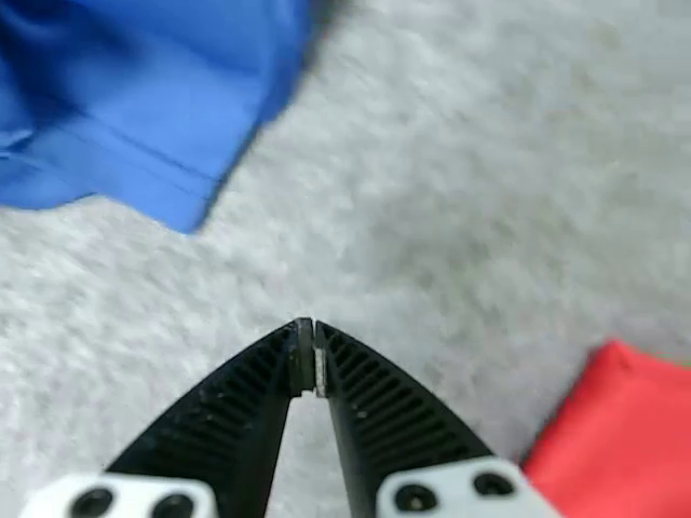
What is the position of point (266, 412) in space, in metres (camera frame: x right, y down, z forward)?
(-0.013, 0.031, 0.096)

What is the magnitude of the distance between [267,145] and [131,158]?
0.118 feet

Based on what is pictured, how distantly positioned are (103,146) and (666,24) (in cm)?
14.6

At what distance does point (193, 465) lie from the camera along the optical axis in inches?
3.20

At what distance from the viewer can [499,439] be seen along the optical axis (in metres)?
0.175

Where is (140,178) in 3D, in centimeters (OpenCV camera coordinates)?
(-5.2, -2.0, 13.3)

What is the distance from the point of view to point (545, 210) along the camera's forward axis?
0.142 m

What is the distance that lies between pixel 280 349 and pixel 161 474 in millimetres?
44

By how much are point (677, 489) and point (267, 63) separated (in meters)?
0.203

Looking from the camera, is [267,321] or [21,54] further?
[267,321]

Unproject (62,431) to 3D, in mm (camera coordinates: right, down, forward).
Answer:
(-94, 62, 172)

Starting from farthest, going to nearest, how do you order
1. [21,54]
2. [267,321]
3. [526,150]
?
[267,321] → [526,150] → [21,54]

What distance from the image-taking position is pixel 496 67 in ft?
0.411

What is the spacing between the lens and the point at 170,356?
16.0 cm

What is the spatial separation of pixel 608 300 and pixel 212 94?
13.2 cm

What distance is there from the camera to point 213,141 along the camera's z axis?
12.8cm

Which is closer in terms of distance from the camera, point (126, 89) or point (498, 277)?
point (126, 89)

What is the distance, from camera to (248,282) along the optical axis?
0.151 meters

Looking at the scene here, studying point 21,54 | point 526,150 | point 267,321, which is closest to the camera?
point 21,54

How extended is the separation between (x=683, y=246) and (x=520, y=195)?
5.4cm

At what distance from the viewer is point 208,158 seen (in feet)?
0.428

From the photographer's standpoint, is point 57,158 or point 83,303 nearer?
point 57,158

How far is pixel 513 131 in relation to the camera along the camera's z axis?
132 millimetres
